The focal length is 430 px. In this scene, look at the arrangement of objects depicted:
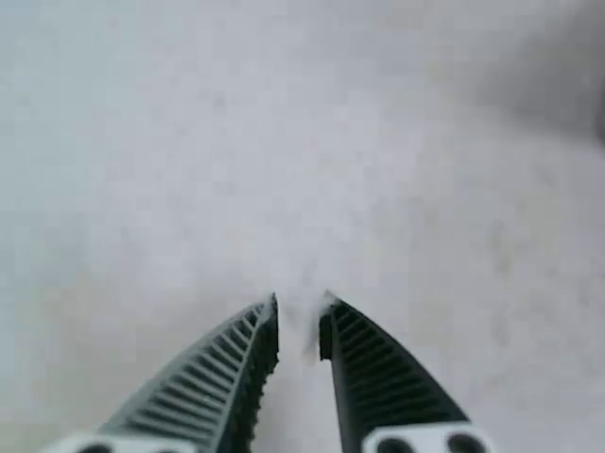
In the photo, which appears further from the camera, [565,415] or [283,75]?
[283,75]

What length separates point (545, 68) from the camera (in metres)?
0.194

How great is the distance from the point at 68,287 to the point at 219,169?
0.269 feet

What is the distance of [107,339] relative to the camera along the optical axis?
17.1 cm

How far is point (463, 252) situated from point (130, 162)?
0.156m

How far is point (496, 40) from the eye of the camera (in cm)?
20.6

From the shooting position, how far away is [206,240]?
0.183m

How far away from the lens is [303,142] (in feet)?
0.644

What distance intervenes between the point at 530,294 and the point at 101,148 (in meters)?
0.202

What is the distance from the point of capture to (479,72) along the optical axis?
19.8cm

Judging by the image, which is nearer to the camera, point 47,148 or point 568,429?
point 568,429

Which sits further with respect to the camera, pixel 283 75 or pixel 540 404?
pixel 283 75

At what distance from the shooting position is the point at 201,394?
0.298 feet

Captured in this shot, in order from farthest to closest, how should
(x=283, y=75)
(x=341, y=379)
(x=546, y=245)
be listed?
(x=283, y=75) > (x=546, y=245) > (x=341, y=379)

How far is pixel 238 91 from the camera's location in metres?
0.216

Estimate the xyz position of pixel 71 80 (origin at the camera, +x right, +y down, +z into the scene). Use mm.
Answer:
(-130, -82, 240)

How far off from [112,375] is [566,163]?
0.198 metres

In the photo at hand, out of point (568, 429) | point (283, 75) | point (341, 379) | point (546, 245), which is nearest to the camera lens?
point (341, 379)

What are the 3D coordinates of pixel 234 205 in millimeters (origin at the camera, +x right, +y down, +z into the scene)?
(-30, -10, 187)

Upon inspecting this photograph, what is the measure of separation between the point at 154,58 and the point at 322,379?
19.3 cm

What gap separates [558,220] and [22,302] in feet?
0.724

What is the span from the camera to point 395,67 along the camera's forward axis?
20.7 centimetres

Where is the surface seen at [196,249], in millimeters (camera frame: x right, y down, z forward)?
(-46, 9, 181)
